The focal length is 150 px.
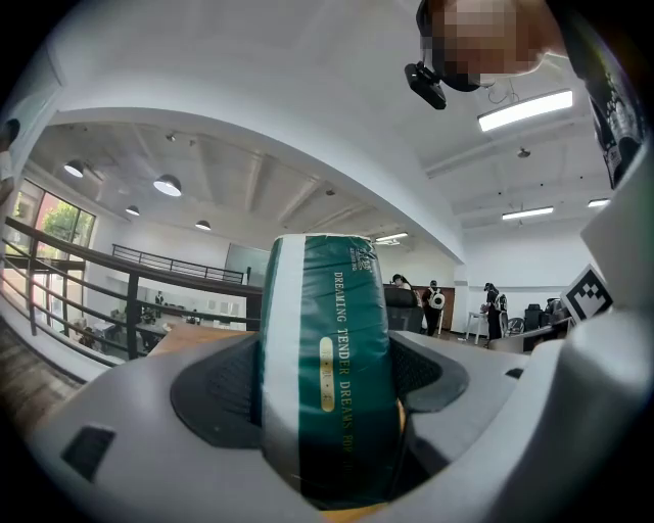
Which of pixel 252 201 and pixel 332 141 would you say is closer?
pixel 332 141

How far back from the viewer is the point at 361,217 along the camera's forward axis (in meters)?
4.802

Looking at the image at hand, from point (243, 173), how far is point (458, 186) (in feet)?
17.114

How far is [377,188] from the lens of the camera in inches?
62.98

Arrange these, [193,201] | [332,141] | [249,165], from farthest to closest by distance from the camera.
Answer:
[193,201]
[249,165]
[332,141]

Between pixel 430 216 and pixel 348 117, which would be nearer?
pixel 348 117

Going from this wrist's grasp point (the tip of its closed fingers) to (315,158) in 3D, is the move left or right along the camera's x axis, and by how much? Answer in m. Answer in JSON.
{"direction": "left", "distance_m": 0.094}

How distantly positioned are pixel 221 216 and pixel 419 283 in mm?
7603

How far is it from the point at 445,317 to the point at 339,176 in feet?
16.155

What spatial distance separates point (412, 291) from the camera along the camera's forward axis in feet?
4.241

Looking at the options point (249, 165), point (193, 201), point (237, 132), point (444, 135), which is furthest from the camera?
point (193, 201)

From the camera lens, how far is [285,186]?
4135 millimetres

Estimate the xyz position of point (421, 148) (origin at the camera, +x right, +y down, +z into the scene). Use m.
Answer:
(1.690, -1.935, 2.101)

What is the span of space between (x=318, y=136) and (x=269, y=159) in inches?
98.19

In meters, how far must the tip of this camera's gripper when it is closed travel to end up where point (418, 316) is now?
1.425

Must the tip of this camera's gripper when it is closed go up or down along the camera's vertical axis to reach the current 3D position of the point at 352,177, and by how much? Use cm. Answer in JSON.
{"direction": "up", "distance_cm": 85.9}

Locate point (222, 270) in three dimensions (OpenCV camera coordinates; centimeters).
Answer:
(-396.6, 44.7, 530.5)

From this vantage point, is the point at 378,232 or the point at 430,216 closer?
the point at 430,216

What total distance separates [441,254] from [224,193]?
24.733 feet

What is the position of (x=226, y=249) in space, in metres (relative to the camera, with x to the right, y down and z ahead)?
(-3.852, -0.348, 5.420)

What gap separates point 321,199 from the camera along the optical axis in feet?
14.433

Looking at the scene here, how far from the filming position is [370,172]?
5.159ft

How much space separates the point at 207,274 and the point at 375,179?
629.7cm

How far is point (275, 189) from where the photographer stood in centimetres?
430.7

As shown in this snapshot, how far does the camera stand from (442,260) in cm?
418.1

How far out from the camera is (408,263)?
5088mm

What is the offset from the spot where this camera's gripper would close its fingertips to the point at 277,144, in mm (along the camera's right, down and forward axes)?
(-399, -994, 959)
